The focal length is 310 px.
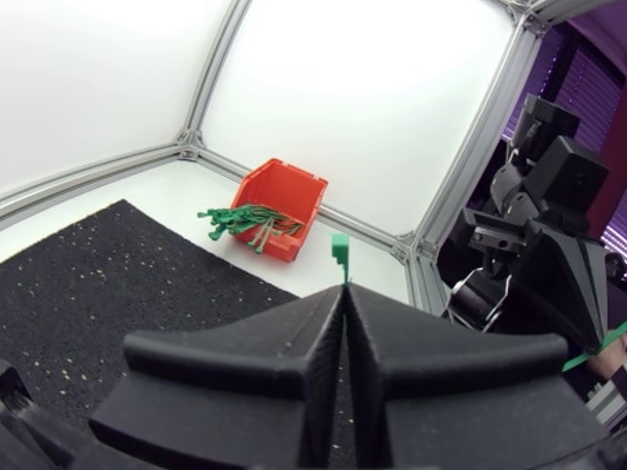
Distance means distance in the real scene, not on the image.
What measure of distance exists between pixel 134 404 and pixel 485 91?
85.1 centimetres

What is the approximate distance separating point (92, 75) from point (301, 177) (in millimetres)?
504

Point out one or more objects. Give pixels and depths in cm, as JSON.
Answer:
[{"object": "red box", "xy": [281, 202], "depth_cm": 72.8}]

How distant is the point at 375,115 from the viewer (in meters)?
0.730

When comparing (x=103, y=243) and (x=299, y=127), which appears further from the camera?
(x=299, y=127)

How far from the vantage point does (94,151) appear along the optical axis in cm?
51.8

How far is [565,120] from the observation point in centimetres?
19.1

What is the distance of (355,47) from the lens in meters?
0.671

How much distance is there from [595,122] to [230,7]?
9.626 ft

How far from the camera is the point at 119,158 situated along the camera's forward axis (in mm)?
587

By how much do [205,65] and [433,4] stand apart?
2.044 feet

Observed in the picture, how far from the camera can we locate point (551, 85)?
1.755 metres

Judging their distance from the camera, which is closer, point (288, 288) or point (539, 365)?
point (539, 365)

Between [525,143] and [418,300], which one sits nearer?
[525,143]

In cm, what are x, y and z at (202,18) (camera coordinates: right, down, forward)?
(-28.9, -51.8, 60.2)

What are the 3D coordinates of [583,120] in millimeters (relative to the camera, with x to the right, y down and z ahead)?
(2305, -935, 1816)

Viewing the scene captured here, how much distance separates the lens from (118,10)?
367mm

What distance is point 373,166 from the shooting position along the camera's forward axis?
78.3cm
